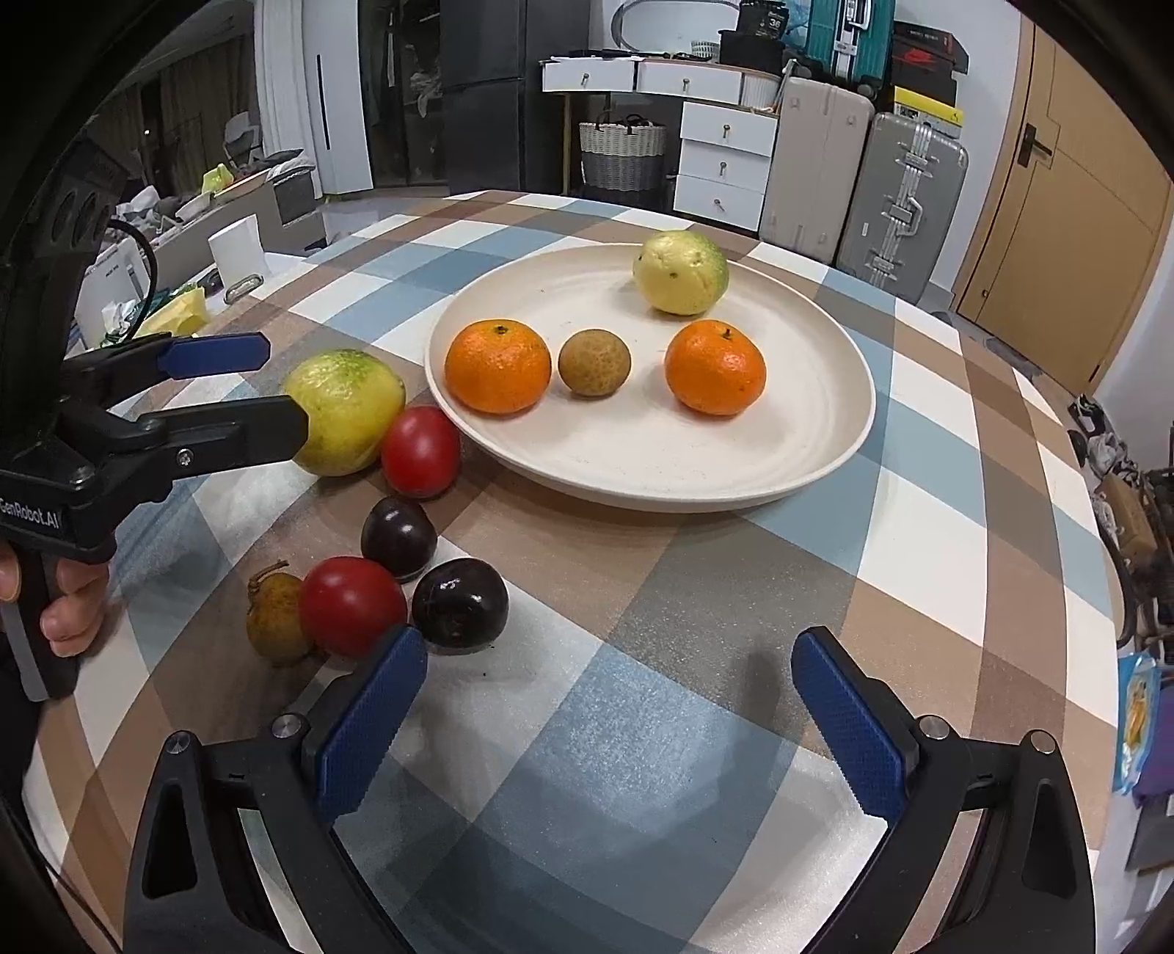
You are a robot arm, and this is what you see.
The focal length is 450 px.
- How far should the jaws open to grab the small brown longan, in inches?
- 1.3in
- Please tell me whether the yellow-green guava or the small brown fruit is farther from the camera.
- the yellow-green guava
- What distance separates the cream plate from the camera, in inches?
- 7.1in
